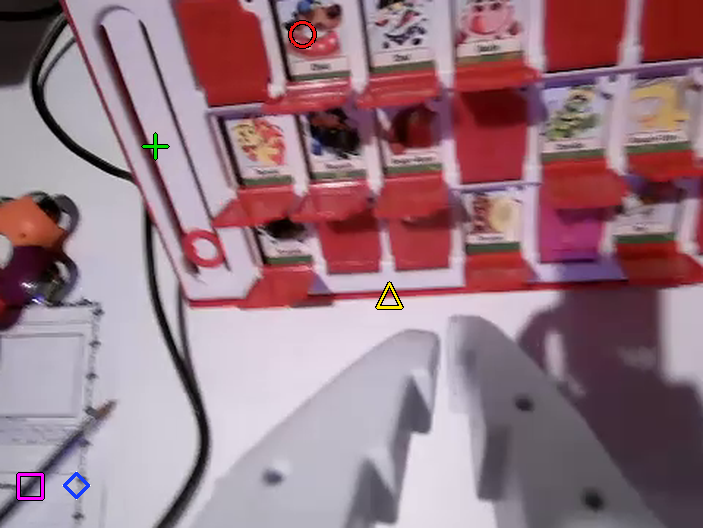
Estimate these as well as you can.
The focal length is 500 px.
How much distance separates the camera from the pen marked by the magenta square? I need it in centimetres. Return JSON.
{"estimate_cm": 25.8}
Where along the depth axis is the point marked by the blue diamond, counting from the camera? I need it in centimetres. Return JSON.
{"estimate_cm": 25.2}
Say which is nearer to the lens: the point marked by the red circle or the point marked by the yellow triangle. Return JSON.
{"estimate": "point marked by the red circle"}
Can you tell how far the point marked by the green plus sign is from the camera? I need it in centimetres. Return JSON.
{"estimate_cm": 21.5}
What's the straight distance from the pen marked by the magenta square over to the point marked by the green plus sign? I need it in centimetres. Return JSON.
{"estimate_cm": 18.1}
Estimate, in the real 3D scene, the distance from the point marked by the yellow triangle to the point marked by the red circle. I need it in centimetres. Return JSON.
{"estimate_cm": 11.5}
